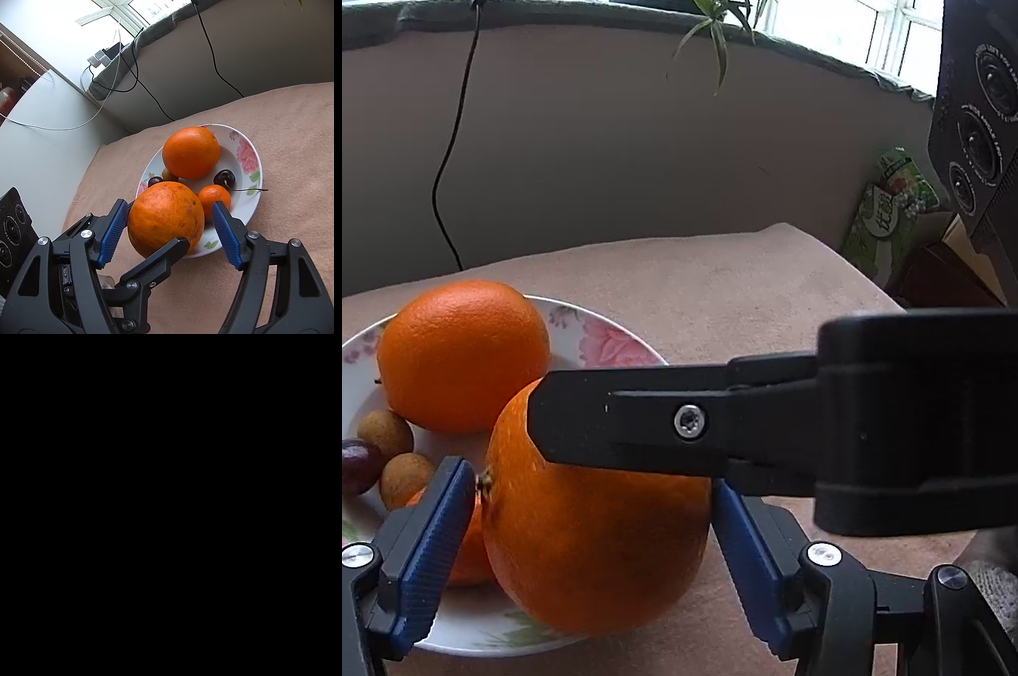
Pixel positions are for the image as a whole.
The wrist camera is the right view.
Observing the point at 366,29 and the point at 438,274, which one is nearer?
the point at 366,29

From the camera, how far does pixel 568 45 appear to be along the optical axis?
1.180 ft

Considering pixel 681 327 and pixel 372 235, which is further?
pixel 372 235

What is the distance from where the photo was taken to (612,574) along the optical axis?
0.090 meters

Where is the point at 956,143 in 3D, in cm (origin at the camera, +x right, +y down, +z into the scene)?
(8.9, -5.9, 11.7)

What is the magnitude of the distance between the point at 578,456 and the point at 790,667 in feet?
0.458

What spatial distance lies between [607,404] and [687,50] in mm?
476

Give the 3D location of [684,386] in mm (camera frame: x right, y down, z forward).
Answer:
(1, 8, 74)

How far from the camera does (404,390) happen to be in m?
0.157

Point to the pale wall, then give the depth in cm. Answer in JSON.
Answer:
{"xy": [599, 143], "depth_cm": 43.9}

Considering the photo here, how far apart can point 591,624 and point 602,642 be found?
0.063 m

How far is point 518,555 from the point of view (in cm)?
9.1

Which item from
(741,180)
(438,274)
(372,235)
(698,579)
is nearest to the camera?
(698,579)

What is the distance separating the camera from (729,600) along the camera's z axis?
165mm

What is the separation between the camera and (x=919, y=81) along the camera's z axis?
1.608 meters

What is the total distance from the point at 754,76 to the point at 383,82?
408mm

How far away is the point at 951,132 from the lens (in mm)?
117

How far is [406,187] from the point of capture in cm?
34.5
